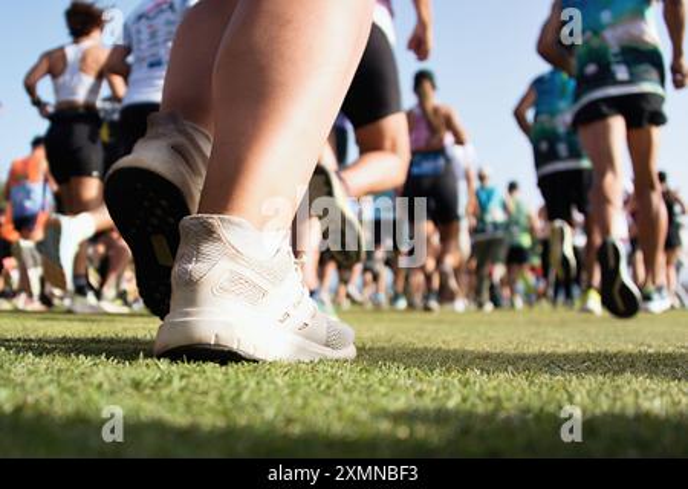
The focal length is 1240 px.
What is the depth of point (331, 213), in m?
2.01
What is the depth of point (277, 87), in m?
1.53
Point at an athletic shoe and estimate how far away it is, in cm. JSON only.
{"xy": [158, 199], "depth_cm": 164.0}
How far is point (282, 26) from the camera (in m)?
1.54
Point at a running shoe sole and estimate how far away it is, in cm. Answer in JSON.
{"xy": [237, 344], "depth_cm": 149.0}
